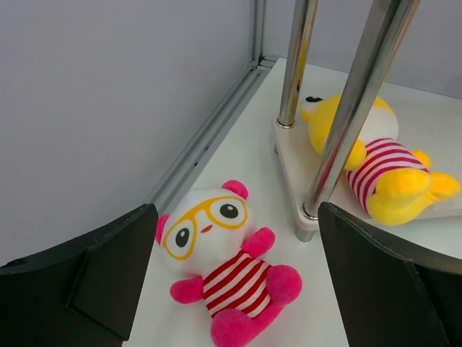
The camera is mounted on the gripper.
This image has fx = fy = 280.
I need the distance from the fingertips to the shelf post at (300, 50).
about 0.268 m
